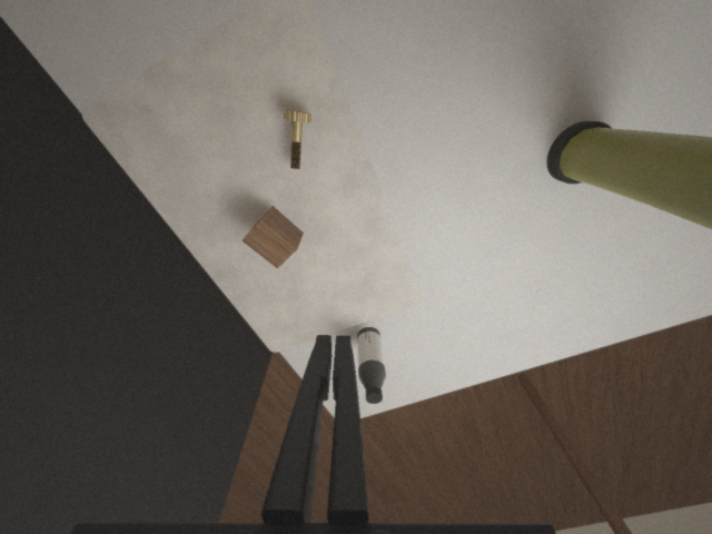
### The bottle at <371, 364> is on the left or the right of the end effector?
Right

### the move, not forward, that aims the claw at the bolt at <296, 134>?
Left by 2.9 inches, then up by 3.2 inches

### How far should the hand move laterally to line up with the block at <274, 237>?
Left by 4.5 inches

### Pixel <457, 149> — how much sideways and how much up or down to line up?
Right by 6.8 inches, then up by 2.3 inches

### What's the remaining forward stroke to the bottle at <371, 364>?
10.4 inches

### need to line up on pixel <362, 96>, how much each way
Right by 0.8 inches, then up by 5.1 inches

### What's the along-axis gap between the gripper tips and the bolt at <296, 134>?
13.1 inches

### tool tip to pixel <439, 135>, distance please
15.6 inches

